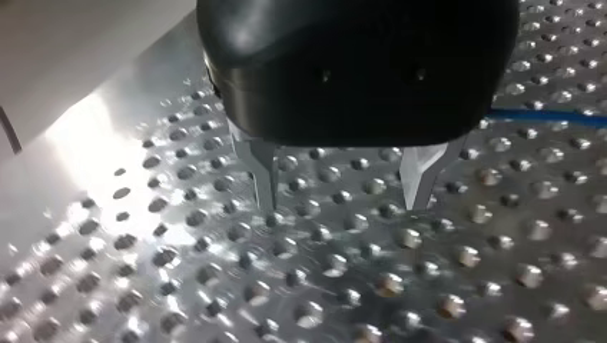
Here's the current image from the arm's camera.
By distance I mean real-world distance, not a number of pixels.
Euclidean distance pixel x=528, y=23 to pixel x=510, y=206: 5 inches
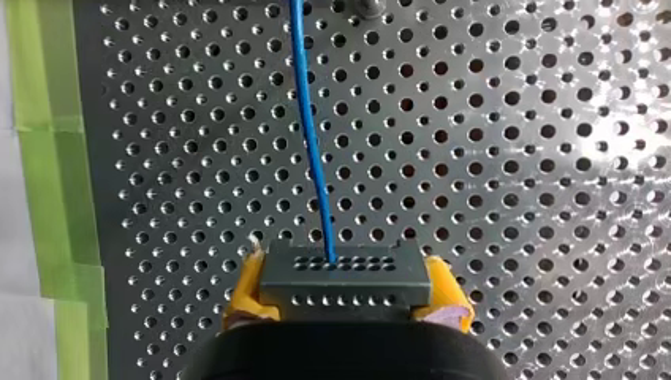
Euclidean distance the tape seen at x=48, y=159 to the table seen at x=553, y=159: 13 inches
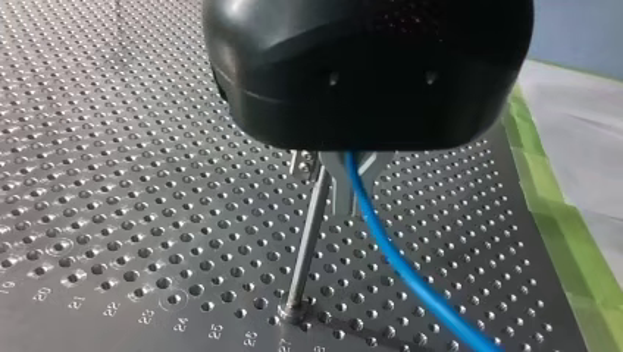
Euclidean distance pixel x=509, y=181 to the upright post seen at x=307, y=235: 11 inches
